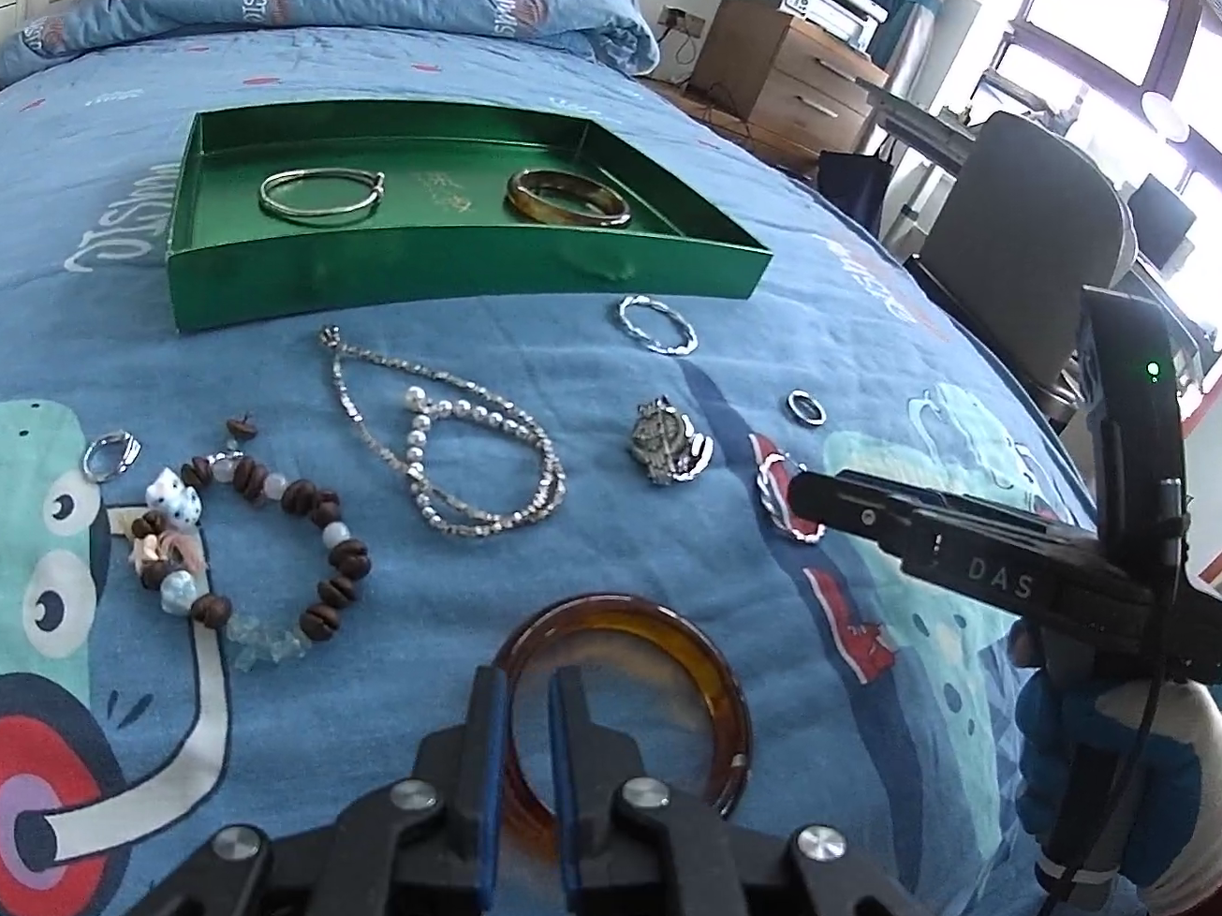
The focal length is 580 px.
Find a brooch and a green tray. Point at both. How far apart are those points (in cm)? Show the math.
Brooch: pixel (667, 443), depth ≈ 19.2 cm
Green tray: pixel (443, 231), depth ≈ 19.6 cm
Gap across the image ≈ 11.6 cm
Depth gap = 19.6 - 19.2 = 0.4 cm
Total distance = sqrt(gap across the image^2 + depth gap^2) = sqrt(11.6^2 + 0.4^2) = 11.6 cm
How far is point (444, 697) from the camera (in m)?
0.142
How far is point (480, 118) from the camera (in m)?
0.341
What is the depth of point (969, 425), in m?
0.311
